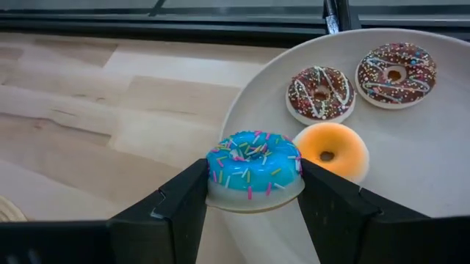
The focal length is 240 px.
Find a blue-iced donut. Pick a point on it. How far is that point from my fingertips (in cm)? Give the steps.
Where the fingertips would meet: pixel (257, 170), depth ≈ 10.9 cm
Blue-iced donut: pixel (255, 182), depth ≈ 8.5 cm
Ahead = object depth - fingertip depth = 8.5 - 10.9 = -2.4 cm
Right of the fingertips ≈ -0.3 cm
Down from the fingertips ≈ 0.0 cm
Total distance = √(ahead² + right² + down²) = √((-2.4)² + (-0.3)² + 0.0²) = 2.4 cm
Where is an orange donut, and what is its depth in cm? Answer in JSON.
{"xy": [328, 142], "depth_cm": 15.9}
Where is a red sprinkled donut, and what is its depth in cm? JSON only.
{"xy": [395, 72], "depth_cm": 16.7}
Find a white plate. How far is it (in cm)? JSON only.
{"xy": [415, 136], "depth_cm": 15.5}
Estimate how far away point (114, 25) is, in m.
0.296
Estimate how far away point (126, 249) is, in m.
0.038
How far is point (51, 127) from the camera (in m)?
0.262
